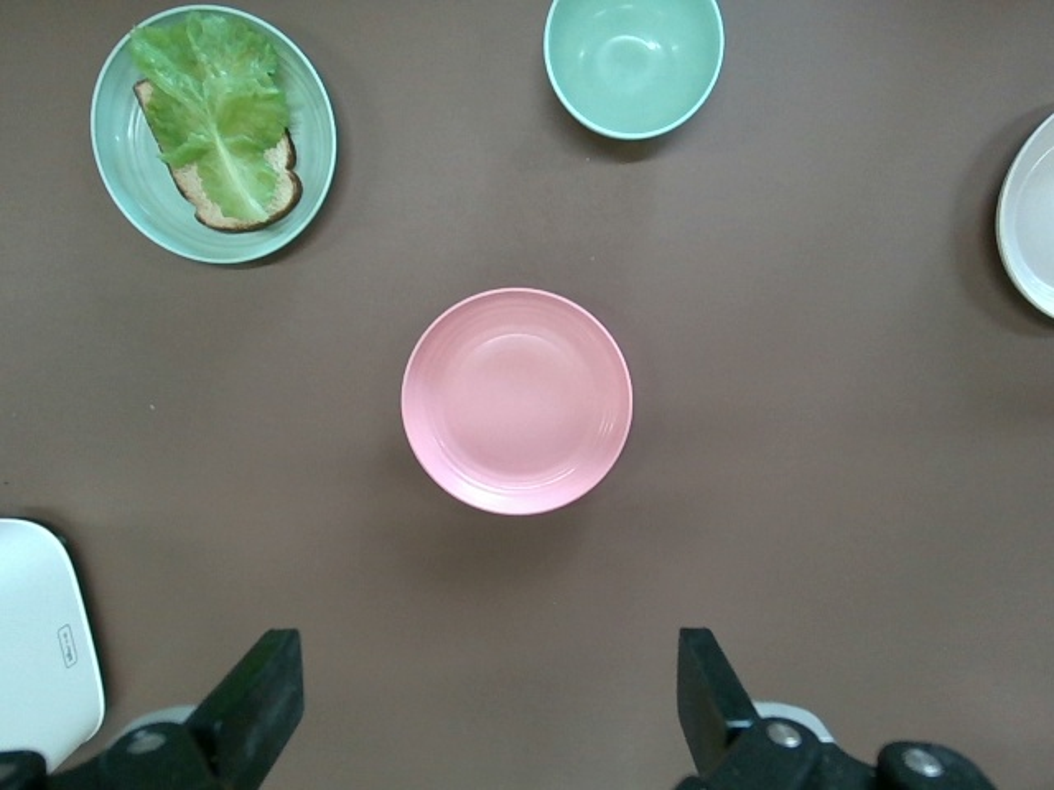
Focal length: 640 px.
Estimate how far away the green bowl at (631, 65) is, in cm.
48.7
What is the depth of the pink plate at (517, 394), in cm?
55.1
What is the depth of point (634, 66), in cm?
51.1
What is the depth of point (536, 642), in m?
0.61
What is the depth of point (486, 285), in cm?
55.7
